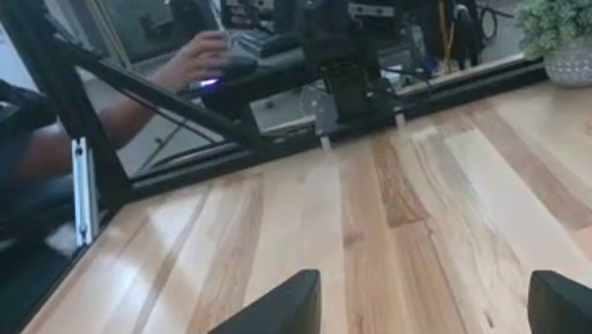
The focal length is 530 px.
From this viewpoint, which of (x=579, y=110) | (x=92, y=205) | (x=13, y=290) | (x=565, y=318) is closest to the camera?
(x=565, y=318)

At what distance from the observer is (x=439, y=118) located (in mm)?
697

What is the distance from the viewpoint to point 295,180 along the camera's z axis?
0.667m

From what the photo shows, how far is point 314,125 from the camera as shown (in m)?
0.764

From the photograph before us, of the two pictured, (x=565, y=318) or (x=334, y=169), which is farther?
(x=334, y=169)

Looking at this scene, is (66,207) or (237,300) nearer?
(237,300)

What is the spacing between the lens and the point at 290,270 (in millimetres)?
464

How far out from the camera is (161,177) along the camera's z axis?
80.0 cm

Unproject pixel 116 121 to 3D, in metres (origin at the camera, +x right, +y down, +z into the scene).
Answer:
(-0.245, -0.061, 0.790)

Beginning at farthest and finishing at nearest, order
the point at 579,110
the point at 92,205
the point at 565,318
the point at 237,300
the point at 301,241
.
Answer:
the point at 92,205, the point at 579,110, the point at 301,241, the point at 237,300, the point at 565,318

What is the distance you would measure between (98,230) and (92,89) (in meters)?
0.195

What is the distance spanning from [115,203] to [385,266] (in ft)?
1.631

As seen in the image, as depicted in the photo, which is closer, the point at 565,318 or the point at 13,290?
the point at 565,318

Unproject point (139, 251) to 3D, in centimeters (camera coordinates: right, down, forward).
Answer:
(-17.1, 9.5, 62.0)

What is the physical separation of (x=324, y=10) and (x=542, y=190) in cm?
26.7

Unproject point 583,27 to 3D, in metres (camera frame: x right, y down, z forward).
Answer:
(0.328, -0.162, 0.577)

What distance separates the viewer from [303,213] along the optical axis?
22.21 inches

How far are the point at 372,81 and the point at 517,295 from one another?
448 mm

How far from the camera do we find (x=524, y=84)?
710 mm

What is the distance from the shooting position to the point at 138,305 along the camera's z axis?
0.504 metres

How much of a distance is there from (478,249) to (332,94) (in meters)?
0.379

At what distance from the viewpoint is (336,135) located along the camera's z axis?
29.21 inches

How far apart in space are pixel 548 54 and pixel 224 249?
0.450 metres
